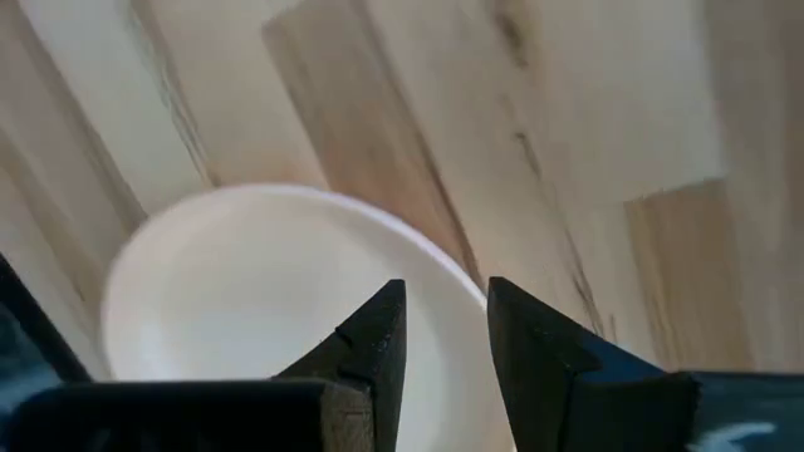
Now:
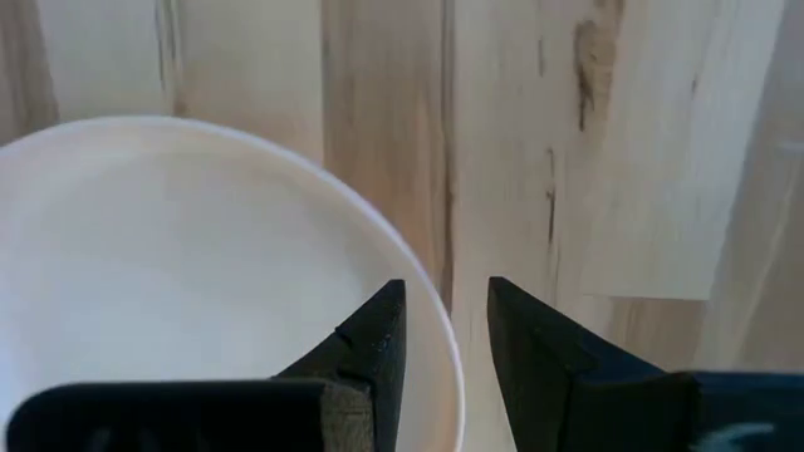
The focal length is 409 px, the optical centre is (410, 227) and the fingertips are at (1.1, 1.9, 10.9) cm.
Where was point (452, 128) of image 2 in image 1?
[412, 115]
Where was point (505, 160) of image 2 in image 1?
[467, 121]
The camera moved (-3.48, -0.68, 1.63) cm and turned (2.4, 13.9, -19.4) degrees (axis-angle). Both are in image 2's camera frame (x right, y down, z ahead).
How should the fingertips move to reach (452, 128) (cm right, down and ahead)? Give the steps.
Match in image 1: (412, 115)
Lens distortion: small
Without the rotation = (412, 115) rotated by (-2.4, -13.9, 19.4) degrees = (348, 121)
Shift in x = 348 - 452 = -104 px
Pixels from centre = 348 - 410 = -62 px
Depth = (focal length * move right - pixels from centre * move ahead) / shift = (409 * (-3.48) - (-62) * 1.63) / (-104) = (-1423.32 - (-101.06)) / (-104) = -1322.26 / (-104) = 12.7 cm
Right of the camera = (x - centre x) * depth / focal length = (452 - 410) * 12.7 / 409 = 1.3 cm
Down from the camera = (y - centre y) * depth / focal length = (128 - 227) * 12.7 / 409 = -3.1 cm
From the fingertips = (right, down, depth) - fingertips = (1.3, -3.1, 12.7) - (1.1, 1.9, 10.9) = (0.2, -5.0, 1.8) cm
Is that point where the fingertips would close? no
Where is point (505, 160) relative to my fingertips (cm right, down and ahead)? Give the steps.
Match in image 1: (467, 121)
Lens distortion: small
Without the rotation = (467, 121) rotated by (-2.4, -13.9, 19.4) degrees = (398, 148)
Shift in x = 398 - 505 = -107 px
Pixels from centre = 398 - 410 = -12 px
Depth = (focal length * move right - pixels from centre * move ahead) / shift = (409 * (-3.48) - (-12) * 1.63) / (-107) = (-1423.32 - (-19.56)) / (-107) = -1403.76 / (-107) = 13.1 cm
Right of the camera = (x - centre x) * depth / focal length = (505 - 410) * 13.1 / 409 = 3.0 cm
Down from the camera = (y - centre y) * depth / focal length = (160 - 227) * 13.1 / 409 = -2.1 cm
From the fingertips = (right, down, depth) - fingertips = (3.0, -2.1, 13.1) - (1.1, 1.9, 10.9) = (1.9, -4.0, 2.2) cm
Is that point where the fingertips would close? no
